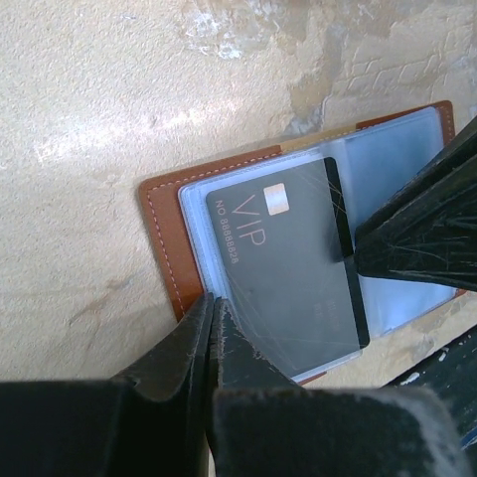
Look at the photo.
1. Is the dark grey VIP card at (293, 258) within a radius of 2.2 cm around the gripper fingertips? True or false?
False.
